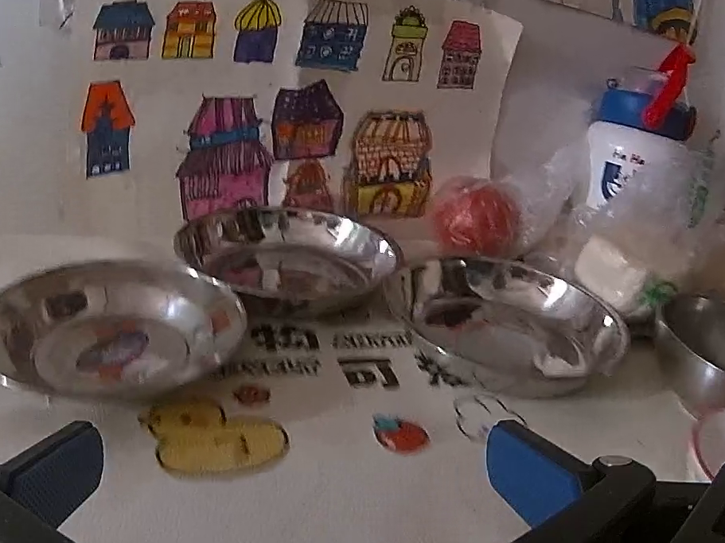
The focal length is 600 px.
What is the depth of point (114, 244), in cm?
48.5
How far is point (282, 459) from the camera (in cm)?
27.5
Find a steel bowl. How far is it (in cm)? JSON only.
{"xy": [511, 329], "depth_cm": 39.1}
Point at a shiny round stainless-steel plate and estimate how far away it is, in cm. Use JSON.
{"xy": [290, 261], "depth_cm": 45.3}
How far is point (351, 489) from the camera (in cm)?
26.0
